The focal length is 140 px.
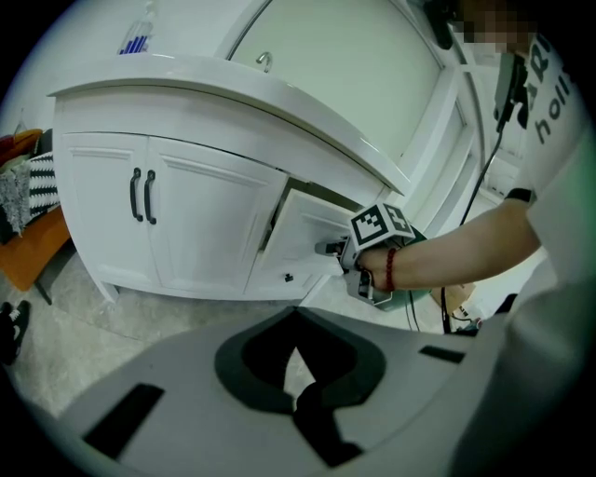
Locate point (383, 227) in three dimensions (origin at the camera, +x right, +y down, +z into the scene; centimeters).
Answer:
(12.6, -1.7, 18.3)

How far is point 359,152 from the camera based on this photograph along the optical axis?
0.840 ft

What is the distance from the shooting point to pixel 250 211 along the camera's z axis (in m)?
0.316

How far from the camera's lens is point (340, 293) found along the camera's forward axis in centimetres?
100.7

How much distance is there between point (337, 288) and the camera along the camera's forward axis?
1.038 metres

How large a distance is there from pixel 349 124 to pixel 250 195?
25.0cm

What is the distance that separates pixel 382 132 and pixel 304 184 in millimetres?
1162

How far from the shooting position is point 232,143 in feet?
0.712

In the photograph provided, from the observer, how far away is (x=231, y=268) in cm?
40.5

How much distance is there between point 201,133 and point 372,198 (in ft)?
1.515

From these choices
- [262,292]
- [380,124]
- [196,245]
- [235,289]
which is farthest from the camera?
[380,124]

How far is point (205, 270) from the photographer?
380 mm

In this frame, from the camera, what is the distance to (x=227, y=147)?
0.719ft

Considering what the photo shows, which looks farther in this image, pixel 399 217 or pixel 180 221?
pixel 180 221

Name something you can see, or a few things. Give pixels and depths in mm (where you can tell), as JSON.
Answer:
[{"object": "knob", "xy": [289, 277], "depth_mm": 505}, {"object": "white vanity", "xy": [215, 102]}]

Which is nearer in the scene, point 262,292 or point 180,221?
point 180,221

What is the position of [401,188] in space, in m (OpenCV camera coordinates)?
(0.321, -0.154, 0.353)

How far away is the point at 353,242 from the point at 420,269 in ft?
0.357
